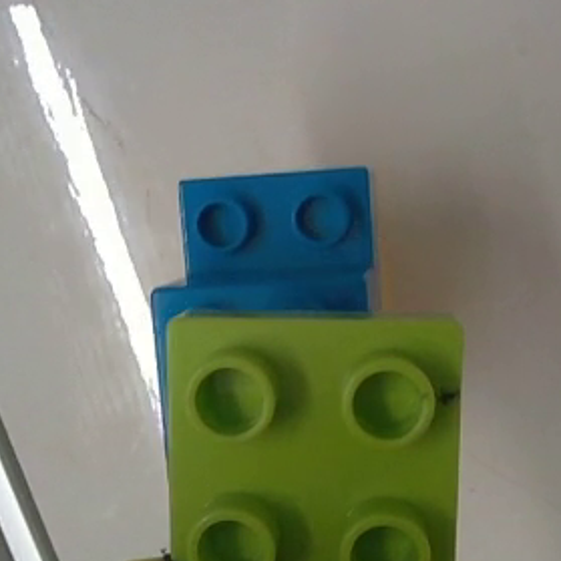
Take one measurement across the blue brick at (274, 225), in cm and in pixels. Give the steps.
Actual size: about 3.1 cm
Edges: (183, 232), (371, 218)
Size in the image = sqrt((371 - 183)^2 + (232 - 218)^2) = 189 px
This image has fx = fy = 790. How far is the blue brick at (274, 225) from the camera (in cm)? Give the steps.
Depth = focal length * actual size / size in the image = 790 * 3.1 / 189 = 13.0 cm
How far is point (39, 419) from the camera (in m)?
0.225
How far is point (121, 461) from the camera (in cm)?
22.4
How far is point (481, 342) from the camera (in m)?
0.204
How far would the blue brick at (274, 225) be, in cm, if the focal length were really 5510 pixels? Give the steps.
Depth = focal length * actual size / size in the image = 5510 * 3.1 / 189 = 90.4 cm
